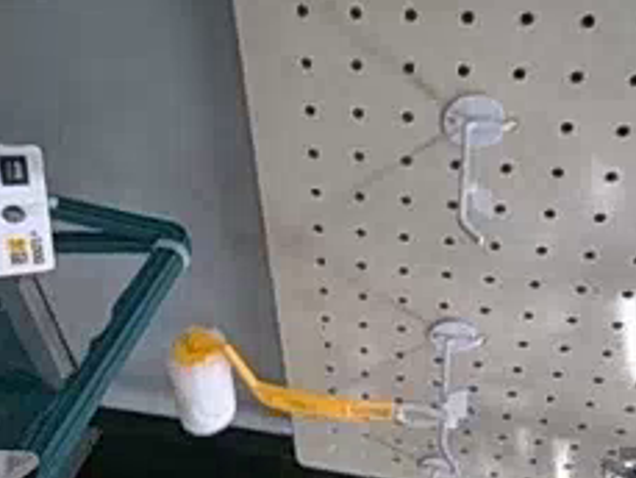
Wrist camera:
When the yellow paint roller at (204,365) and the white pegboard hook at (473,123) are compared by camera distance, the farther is the yellow paint roller.
